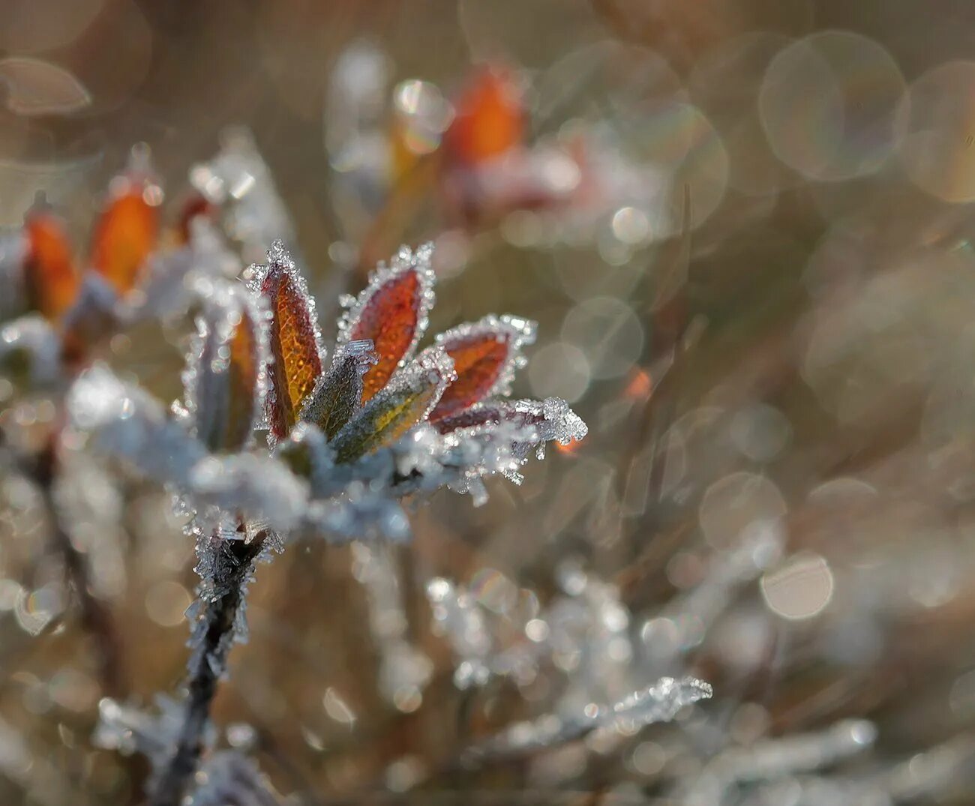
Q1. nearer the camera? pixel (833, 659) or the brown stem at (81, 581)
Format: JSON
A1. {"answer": "brown stem at (81, 581)"}

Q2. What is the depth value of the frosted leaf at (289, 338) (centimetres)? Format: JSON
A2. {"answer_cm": 11.7}

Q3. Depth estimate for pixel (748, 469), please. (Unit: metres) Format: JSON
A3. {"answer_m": 0.226}

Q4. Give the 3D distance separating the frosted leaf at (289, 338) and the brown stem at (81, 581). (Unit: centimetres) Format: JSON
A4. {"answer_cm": 5.5}

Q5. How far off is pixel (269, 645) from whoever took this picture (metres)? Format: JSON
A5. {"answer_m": 0.182}

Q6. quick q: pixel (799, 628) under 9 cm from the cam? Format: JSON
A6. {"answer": false}

